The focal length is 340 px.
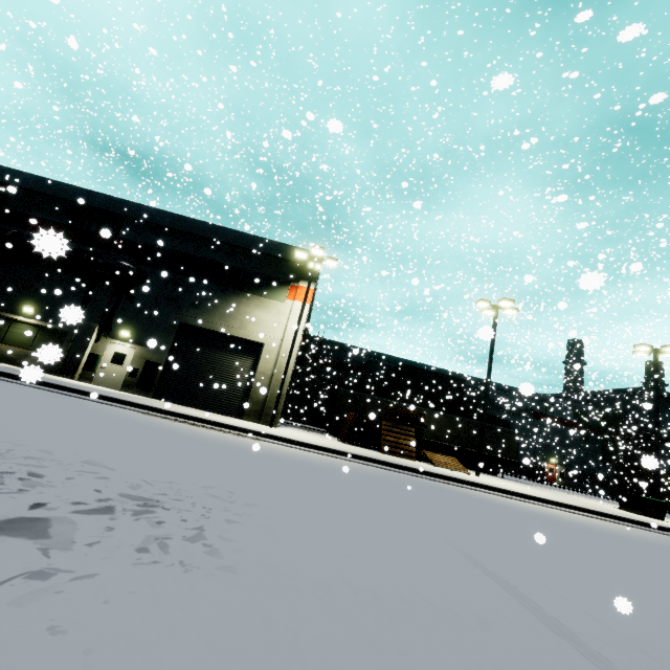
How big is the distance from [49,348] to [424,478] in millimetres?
12457

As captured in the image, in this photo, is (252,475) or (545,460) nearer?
(252,475)

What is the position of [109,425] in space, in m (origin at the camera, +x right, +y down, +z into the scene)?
(-5.06, 2.03, 7.51)

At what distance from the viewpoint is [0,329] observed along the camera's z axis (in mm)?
18250

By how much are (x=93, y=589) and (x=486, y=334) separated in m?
3.87

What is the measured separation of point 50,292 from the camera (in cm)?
1889

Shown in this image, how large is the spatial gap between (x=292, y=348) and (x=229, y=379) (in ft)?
14.6

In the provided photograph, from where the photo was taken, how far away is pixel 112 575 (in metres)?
2.02

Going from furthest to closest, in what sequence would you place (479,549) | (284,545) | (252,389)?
(252,389) > (479,549) > (284,545)

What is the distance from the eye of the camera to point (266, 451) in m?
9.41

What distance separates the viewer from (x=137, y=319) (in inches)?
754

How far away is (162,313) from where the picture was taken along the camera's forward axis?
1942 centimetres

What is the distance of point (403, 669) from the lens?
1827 millimetres

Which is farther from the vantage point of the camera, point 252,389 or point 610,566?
point 252,389

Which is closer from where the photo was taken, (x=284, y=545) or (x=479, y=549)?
(x=284, y=545)

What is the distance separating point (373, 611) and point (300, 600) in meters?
0.53

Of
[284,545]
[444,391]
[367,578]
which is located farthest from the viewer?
[444,391]

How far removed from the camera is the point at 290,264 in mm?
21109

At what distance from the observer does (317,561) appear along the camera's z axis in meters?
2.90

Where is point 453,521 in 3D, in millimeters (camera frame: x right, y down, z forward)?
(2141, 3366, 6035)

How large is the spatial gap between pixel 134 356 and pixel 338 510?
704 inches

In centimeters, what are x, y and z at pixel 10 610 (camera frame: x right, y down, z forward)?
(-152, 129, 157)

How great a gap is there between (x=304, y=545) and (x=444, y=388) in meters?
31.0
